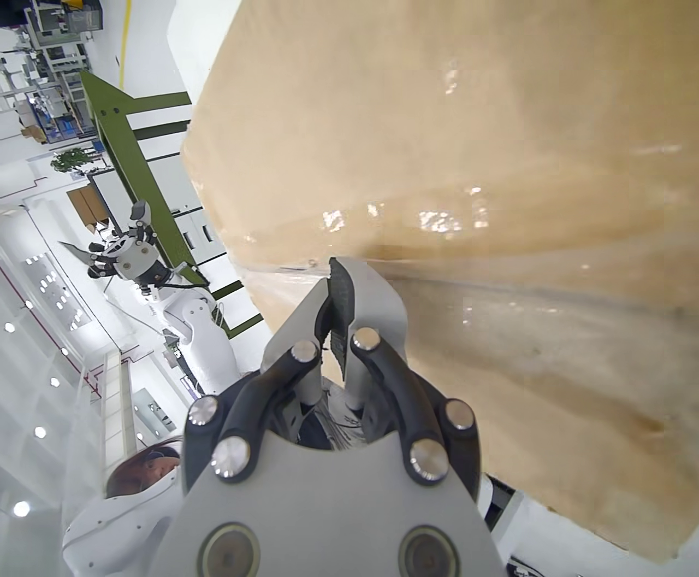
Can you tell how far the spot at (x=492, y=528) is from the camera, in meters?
0.340
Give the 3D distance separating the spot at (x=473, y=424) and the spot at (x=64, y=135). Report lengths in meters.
5.969
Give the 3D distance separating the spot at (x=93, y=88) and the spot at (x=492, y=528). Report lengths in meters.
1.034
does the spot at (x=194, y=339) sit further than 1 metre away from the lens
no
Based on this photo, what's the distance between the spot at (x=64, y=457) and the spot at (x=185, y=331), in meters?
5.826
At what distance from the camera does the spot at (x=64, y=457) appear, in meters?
3.670
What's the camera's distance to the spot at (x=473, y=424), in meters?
0.065
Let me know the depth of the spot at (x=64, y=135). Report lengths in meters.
3.648
